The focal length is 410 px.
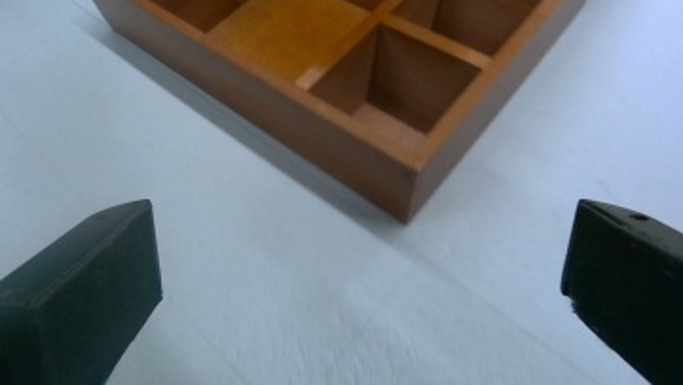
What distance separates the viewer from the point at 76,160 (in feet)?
0.769

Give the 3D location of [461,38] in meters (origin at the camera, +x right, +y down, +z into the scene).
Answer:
(0.072, -0.093, 0.251)

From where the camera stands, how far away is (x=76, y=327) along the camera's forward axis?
0.061 meters

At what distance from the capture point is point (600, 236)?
0.272 feet

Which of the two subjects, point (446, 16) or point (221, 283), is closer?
point (221, 283)

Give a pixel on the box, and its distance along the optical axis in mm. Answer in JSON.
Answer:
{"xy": [367, 76], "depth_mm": 222}

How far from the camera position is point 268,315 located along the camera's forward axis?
0.605 feet

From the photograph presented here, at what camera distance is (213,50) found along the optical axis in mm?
199

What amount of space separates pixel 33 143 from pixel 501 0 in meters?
0.284

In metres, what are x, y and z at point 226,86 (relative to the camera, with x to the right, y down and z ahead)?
(-0.062, -0.058, 0.221)

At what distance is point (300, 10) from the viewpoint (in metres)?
0.282

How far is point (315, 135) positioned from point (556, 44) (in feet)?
0.546

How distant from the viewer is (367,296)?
0.611ft

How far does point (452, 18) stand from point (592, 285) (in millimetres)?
201

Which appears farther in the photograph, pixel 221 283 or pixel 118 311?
pixel 221 283

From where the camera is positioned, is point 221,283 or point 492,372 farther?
point 221,283

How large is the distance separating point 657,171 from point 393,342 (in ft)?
0.510

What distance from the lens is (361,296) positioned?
0.186m
